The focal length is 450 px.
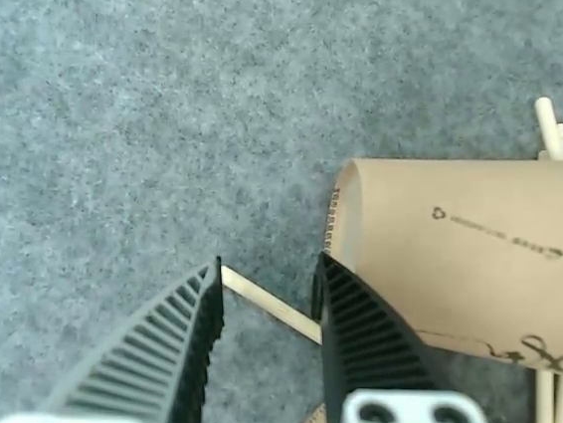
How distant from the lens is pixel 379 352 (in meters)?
0.09

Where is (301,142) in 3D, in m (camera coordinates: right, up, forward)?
(0.007, 0.025, 0.163)

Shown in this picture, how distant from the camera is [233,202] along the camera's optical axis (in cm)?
15.7

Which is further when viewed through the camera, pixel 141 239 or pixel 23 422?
pixel 141 239

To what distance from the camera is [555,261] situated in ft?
0.36

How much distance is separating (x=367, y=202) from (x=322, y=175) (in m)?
0.04

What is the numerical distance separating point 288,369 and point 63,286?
0.266 ft

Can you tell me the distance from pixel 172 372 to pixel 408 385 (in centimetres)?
4.5

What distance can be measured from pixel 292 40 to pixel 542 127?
0.343 ft

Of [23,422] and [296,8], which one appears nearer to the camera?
[23,422]

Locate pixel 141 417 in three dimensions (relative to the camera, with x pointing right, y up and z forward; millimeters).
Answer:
(-24, -35, 77)

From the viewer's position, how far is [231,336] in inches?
6.11

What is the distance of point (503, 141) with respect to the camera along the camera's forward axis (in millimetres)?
178

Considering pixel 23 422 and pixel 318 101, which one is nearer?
pixel 23 422

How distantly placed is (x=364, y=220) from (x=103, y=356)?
0.07 metres

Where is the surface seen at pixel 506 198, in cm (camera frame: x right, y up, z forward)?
(5.8, 0.3, 11.8)

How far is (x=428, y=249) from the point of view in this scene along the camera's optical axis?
0.392 ft

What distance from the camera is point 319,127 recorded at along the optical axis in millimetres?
164

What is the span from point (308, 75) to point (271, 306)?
84mm

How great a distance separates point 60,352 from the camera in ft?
0.48

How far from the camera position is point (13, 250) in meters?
0.14
